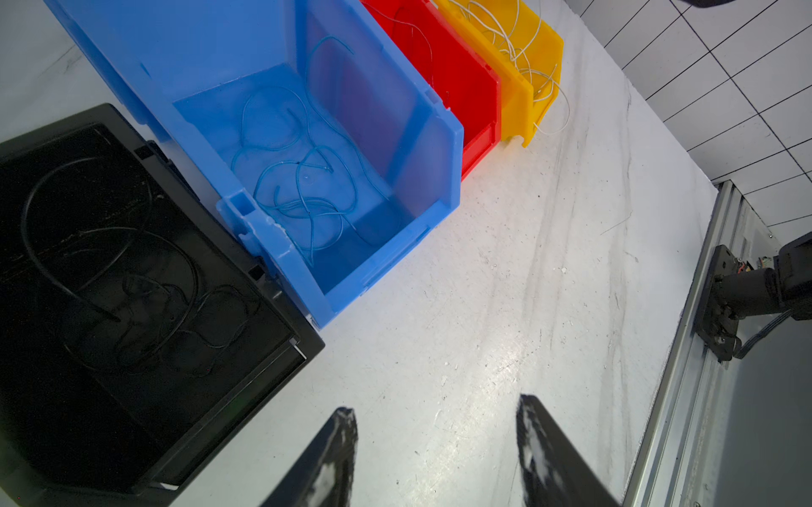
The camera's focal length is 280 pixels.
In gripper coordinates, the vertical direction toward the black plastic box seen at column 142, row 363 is down.
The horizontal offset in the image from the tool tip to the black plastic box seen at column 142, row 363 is 18 centimeters to the left.
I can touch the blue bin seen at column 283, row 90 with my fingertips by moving 13 centimeters to the left, 10 centimeters up and 25 centimeters forward.
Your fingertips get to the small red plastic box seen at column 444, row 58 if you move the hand 3 centimeters to the right, 12 centimeters up and 29 centimeters forward.
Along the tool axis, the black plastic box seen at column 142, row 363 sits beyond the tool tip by 8 centimeters.
